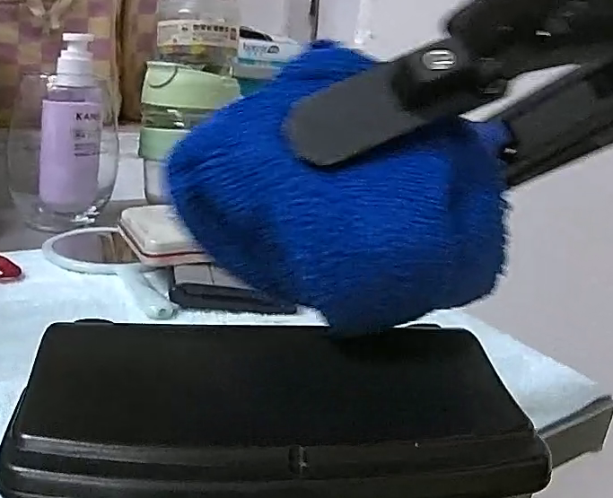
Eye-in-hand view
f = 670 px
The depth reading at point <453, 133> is 0.156 m.
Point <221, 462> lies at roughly 0.114 m from the camera.
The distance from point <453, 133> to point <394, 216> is 0.027 m.
